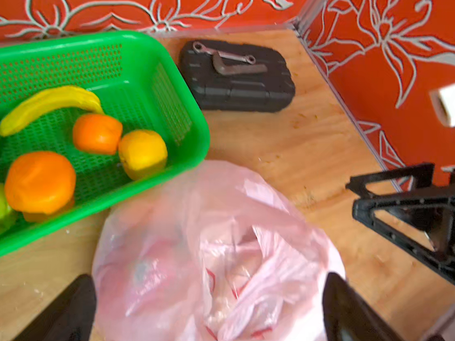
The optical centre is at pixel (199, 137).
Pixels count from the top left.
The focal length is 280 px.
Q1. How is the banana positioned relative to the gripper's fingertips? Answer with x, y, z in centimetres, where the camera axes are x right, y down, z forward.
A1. [-23.3, -10.5, 36.9]

